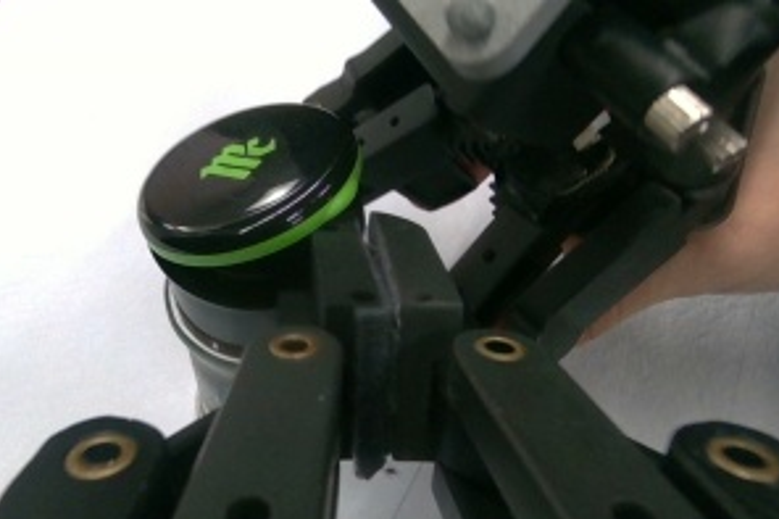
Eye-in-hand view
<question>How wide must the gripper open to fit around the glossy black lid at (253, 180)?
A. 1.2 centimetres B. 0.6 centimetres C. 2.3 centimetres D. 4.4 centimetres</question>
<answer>D</answer>
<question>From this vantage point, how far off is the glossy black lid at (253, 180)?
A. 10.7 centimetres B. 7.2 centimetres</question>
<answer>A</answer>
